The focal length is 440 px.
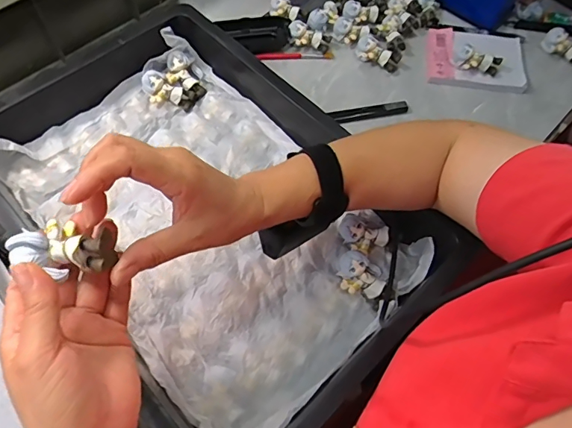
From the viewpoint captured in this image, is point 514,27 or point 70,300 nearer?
point 70,300

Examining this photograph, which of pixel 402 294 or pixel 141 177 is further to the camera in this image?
pixel 402 294

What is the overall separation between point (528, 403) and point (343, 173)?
0.668ft

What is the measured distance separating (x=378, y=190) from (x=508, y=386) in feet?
0.584

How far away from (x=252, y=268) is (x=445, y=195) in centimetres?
19.2

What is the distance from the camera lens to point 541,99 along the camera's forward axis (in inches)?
20.94

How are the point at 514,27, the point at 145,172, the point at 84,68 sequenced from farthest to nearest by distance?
the point at 514,27 → the point at 84,68 → the point at 145,172

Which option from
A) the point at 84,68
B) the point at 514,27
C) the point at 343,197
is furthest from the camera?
the point at 514,27

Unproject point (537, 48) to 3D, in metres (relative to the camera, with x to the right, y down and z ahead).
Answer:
(0.306, -0.202, 0.533)

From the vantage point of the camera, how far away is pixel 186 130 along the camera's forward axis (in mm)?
510

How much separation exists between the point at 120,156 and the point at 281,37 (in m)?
0.405

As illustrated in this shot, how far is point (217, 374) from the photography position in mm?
389

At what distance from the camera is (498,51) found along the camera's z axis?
1.726 ft

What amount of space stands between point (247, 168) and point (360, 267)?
16.9 centimetres

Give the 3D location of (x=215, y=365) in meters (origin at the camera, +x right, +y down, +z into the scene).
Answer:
(-0.063, 0.136, 0.392)

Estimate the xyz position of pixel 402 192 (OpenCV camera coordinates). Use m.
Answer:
(0.096, -0.018, 0.362)

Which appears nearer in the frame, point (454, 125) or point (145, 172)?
point (145, 172)

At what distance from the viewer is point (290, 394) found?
0.386 meters

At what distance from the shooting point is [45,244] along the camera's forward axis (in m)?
0.263

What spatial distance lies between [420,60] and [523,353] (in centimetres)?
43.7

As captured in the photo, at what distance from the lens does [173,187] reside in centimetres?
27.2

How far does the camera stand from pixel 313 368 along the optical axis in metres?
0.396

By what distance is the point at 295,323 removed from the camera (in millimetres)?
413
